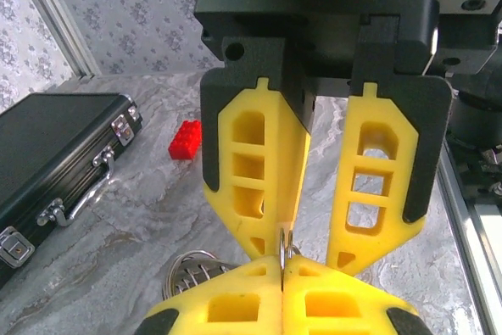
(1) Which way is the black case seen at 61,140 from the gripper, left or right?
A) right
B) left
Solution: B)
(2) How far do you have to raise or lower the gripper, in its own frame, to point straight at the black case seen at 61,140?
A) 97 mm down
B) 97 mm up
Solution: A)
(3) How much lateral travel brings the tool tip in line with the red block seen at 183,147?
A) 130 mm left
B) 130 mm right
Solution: A)
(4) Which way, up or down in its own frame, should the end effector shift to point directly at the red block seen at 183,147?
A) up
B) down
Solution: B)
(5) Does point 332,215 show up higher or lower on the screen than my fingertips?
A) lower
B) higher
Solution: B)
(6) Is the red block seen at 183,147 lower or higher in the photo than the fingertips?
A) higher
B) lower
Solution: A)
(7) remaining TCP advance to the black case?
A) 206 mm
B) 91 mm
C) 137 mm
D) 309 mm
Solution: D)
